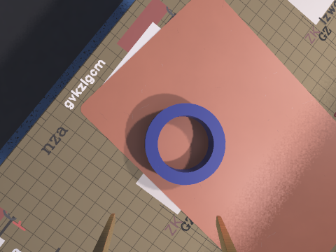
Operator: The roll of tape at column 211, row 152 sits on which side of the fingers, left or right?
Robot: right
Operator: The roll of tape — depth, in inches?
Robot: roughly 13.0 inches
